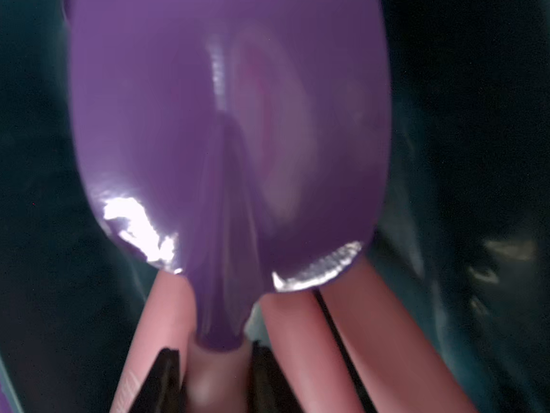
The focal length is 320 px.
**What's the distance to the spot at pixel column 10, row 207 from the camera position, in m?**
0.107 m

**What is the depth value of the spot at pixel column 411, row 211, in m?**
0.132 m

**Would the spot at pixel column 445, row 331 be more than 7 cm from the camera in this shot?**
yep

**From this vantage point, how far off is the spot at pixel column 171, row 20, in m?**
0.056 m

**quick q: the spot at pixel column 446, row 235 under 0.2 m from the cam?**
yep

